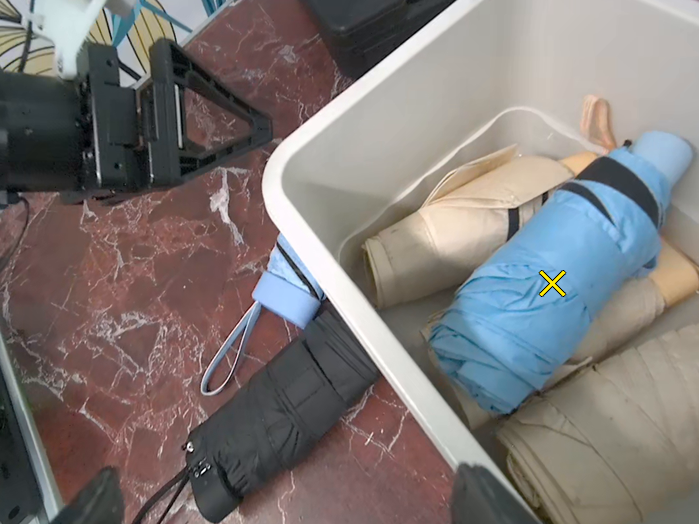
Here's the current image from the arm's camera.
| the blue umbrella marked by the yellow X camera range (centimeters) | 23 |
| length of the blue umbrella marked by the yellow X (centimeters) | 17 |
